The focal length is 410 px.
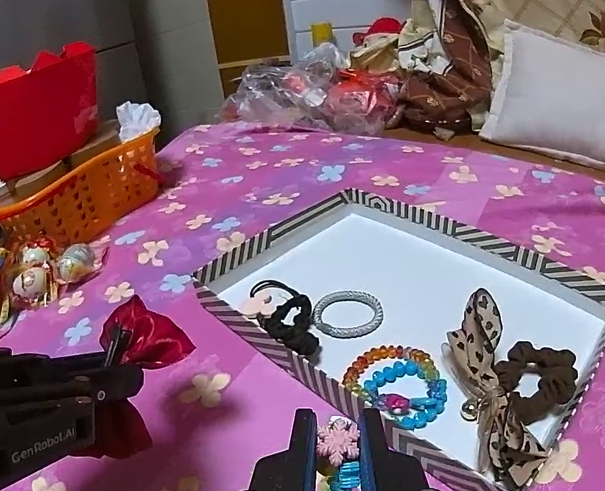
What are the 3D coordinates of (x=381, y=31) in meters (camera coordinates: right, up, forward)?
(0.211, 0.627, 1.045)

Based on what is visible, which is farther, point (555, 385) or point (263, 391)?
point (263, 391)

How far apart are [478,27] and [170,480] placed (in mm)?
1052

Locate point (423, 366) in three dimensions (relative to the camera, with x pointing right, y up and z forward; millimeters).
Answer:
(86, -85, 271)

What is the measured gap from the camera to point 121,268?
0.485m

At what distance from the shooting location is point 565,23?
762mm

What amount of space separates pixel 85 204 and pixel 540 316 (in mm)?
610

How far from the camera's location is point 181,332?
0.226 meters

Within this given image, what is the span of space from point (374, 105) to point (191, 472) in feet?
2.880

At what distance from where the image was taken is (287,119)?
938 millimetres

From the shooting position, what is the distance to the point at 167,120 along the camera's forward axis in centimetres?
176.7

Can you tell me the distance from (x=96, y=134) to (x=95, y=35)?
88.5 cm

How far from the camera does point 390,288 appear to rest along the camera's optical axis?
14.72 inches

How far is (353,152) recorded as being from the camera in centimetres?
72.9

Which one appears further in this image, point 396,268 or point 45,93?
point 45,93

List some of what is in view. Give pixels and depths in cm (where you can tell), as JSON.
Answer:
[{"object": "leopard bow", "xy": [487, 379], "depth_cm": 24.5}, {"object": "silver ring", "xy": [348, 314]}, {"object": "colourful beaded bracelet", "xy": [345, 488]}]

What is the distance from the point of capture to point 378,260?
1.359 ft

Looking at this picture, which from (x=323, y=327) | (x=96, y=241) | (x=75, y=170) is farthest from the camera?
(x=96, y=241)
